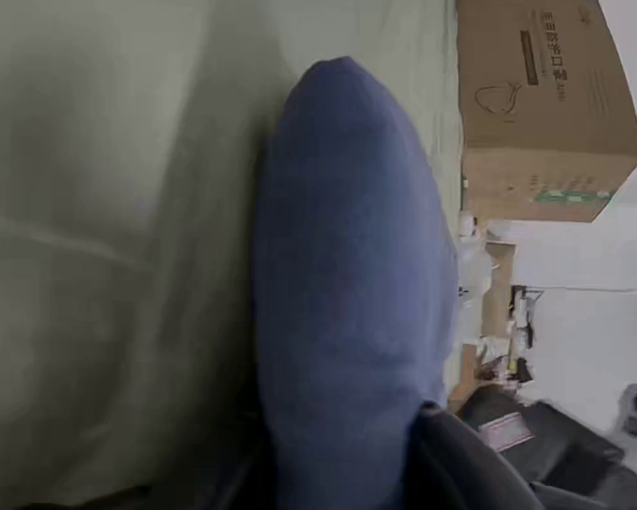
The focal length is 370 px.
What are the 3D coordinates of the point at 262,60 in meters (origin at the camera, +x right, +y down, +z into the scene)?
(-0.016, -0.052, 0.089)

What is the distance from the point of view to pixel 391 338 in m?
0.072

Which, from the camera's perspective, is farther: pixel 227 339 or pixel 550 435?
pixel 550 435

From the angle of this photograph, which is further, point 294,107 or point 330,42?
point 330,42

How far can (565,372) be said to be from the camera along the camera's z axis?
8.633ft

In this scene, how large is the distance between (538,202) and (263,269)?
1187 millimetres

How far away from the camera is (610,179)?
0.765 m

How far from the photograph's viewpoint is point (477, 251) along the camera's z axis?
0.911 metres

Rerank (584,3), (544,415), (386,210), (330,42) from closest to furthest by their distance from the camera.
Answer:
1. (386,210)
2. (330,42)
3. (544,415)
4. (584,3)

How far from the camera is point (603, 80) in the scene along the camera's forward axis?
0.698 meters

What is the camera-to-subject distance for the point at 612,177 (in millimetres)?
756

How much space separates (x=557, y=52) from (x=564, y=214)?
548 mm

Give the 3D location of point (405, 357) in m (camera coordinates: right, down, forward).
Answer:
(0.018, 0.022, 0.075)

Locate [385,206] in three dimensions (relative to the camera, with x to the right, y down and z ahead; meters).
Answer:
(0.014, -0.010, 0.074)

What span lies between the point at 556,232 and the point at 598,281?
2.435 ft

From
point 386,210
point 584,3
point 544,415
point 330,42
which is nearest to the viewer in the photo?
point 386,210

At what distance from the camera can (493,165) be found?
866 millimetres

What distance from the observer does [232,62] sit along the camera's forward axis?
78 mm

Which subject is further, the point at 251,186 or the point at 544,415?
the point at 544,415

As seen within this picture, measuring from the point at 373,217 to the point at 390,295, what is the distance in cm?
1.6

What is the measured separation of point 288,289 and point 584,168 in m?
0.996

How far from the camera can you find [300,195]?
0.075m
